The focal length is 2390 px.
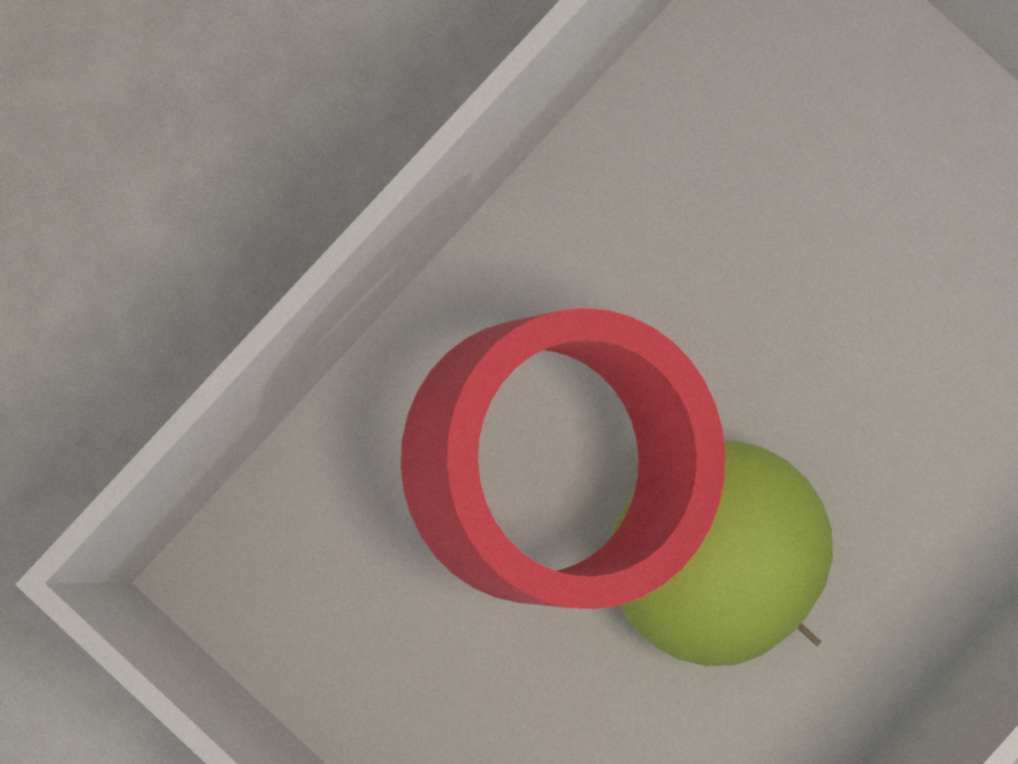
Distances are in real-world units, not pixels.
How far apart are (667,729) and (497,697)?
2.54 inches

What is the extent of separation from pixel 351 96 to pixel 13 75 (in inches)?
5.11

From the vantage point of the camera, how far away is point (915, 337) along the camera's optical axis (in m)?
0.904

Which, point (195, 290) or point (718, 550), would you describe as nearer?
point (718, 550)

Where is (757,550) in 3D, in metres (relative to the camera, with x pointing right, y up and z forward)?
(0.085, -0.058, 0.817)

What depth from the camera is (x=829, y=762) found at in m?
0.891

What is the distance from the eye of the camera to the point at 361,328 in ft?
2.919

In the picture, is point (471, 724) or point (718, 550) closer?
point (718, 550)

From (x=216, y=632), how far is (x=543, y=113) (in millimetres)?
229

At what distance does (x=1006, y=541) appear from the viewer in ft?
2.944

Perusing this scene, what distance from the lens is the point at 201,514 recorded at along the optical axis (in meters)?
0.899

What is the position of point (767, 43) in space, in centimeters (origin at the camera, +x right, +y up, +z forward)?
(9.9, 12.9, 91.3)

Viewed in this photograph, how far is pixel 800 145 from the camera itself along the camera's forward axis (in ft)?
2.986

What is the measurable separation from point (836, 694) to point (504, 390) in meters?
0.168

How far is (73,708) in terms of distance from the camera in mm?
896

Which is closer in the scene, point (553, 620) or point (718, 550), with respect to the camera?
point (718, 550)

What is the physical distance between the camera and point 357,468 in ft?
2.954

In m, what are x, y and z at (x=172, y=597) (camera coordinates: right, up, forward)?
(-0.126, -0.081, 0.896)

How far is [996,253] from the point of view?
2.974ft

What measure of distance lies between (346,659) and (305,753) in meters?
0.041

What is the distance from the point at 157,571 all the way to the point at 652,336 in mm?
230
